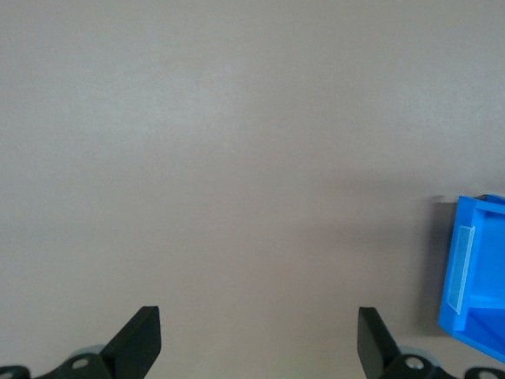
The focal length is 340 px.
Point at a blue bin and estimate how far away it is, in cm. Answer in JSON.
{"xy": [499, 298], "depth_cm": 63.8}
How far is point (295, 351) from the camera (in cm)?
66.8
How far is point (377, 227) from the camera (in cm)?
61.8
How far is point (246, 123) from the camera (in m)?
0.587
